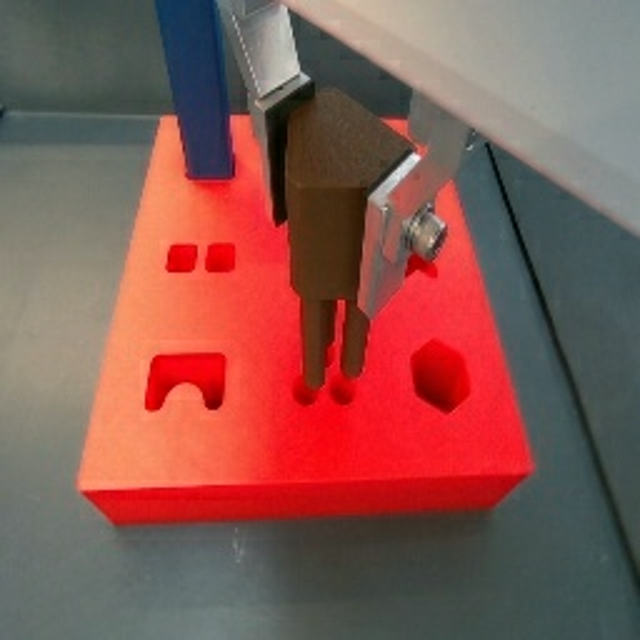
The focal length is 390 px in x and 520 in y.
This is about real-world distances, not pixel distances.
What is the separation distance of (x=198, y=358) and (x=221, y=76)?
0.132 metres

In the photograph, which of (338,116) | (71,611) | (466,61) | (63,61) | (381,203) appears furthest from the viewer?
(63,61)

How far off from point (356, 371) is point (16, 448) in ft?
0.706

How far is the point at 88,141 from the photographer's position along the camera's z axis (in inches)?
14.70

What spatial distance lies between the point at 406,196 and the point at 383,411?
121 millimetres

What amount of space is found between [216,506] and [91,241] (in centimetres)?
20.9

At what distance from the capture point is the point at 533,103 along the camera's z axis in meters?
0.062

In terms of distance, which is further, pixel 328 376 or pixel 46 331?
pixel 46 331

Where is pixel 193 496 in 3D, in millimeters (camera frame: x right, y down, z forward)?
(-61, 68, 199)

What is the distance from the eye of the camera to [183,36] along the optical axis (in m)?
0.222

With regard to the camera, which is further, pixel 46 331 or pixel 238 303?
pixel 46 331

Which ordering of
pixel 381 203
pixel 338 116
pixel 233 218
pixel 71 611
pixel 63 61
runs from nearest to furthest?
1. pixel 381 203
2. pixel 338 116
3. pixel 71 611
4. pixel 233 218
5. pixel 63 61

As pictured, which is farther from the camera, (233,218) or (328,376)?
(233,218)

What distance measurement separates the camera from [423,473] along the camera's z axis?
19.7 cm

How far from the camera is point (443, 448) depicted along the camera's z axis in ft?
0.668

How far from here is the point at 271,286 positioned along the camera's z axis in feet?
0.801

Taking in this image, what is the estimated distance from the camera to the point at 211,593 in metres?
0.212

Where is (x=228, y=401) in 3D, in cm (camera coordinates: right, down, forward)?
(-4.5, 3.3, 20.9)

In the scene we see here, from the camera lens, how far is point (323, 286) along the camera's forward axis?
143mm

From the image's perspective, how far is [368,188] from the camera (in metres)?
0.118

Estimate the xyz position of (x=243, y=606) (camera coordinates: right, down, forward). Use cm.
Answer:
(-3.7, 11.7, 21.0)

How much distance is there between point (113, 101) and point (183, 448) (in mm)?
315

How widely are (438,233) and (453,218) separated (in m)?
0.189
